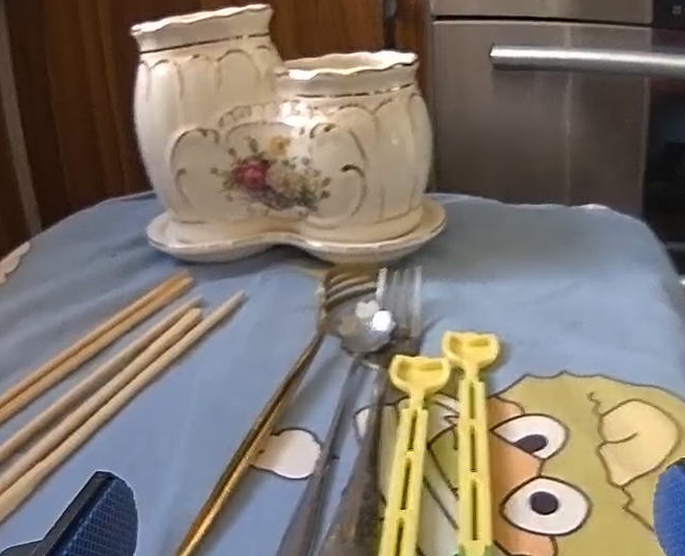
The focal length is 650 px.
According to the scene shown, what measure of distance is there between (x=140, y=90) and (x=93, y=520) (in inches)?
12.10

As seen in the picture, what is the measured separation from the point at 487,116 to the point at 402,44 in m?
0.10

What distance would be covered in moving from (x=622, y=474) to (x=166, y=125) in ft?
0.94

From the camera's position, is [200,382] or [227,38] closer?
[200,382]

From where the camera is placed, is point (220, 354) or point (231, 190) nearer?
point (220, 354)

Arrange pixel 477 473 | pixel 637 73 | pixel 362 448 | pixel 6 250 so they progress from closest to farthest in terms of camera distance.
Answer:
1. pixel 477 473
2. pixel 362 448
3. pixel 637 73
4. pixel 6 250

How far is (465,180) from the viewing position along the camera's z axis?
607 millimetres

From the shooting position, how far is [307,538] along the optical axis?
19.3 centimetres

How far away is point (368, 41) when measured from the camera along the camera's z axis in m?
0.57

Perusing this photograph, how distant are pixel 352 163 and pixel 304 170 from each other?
27 millimetres

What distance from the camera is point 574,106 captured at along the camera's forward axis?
55.4cm

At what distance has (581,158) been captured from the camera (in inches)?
22.55

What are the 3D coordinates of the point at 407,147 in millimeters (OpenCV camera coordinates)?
(34, -71, 343)

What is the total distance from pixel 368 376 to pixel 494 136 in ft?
1.23

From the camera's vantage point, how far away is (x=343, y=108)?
0.33 meters

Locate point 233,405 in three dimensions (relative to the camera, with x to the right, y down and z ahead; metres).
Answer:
(-0.046, 0.052, 0.262)

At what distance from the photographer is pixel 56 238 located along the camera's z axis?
1.458 feet

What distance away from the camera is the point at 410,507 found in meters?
0.19

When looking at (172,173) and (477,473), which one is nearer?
(477,473)

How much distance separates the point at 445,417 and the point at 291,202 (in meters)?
0.17

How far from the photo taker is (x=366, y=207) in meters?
0.35

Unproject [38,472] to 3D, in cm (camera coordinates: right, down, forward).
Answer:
(-11.8, 7.3, 22.1)

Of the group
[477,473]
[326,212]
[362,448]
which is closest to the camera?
[477,473]
